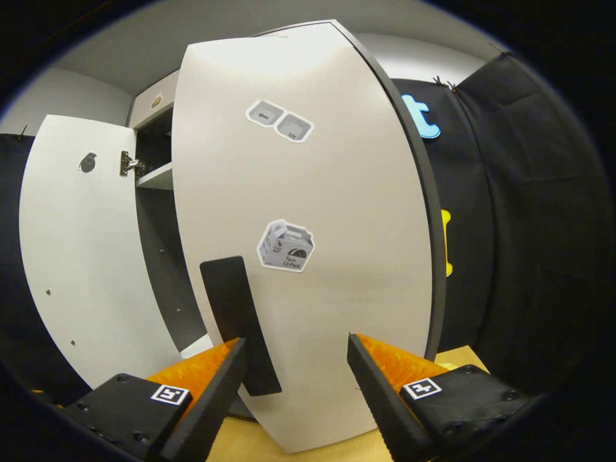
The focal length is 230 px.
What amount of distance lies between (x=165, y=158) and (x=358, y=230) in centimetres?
48.6

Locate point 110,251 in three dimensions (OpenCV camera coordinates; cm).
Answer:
(-33.3, 3.4, 26.0)

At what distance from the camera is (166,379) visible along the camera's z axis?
6.9 cm

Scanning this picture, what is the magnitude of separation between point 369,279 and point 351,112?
0.225 m

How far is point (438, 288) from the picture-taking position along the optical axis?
0.234 meters

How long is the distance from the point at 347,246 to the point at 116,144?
468mm

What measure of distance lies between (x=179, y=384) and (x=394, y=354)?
0.120 metres

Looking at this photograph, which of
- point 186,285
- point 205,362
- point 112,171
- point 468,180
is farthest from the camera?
point 468,180

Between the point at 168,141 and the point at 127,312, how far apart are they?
0.463m

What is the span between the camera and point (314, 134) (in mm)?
226

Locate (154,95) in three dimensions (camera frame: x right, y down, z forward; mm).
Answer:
(-328, -353, 307)

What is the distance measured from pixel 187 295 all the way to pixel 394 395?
509mm

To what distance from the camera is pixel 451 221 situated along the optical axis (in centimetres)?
80.2

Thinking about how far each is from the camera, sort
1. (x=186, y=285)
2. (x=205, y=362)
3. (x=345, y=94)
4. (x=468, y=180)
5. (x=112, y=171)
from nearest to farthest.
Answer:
(x=205, y=362) < (x=345, y=94) < (x=112, y=171) < (x=186, y=285) < (x=468, y=180)

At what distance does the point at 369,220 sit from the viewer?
0.233 metres

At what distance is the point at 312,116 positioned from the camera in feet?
0.740

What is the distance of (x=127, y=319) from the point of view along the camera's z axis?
254 millimetres

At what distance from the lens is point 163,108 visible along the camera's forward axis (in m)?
0.303

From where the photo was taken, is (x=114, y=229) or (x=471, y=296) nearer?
(x=114, y=229)

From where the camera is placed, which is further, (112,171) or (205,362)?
(112,171)

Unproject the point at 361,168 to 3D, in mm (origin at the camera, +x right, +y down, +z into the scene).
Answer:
(60, -79, 231)

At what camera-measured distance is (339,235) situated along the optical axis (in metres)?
0.233

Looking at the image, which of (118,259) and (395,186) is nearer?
(395,186)
